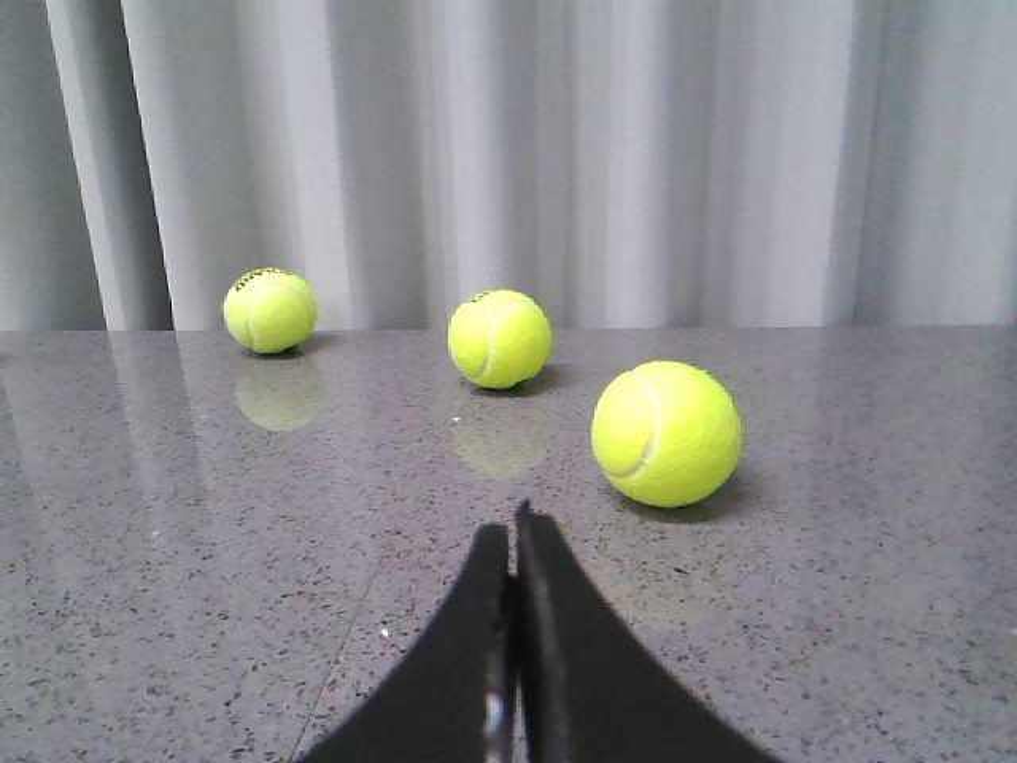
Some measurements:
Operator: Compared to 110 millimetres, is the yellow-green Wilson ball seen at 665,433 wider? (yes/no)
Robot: no
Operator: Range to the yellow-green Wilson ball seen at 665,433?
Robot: The camera is 33.3 centimetres from the yellow-green Wilson ball seen at 665,433.
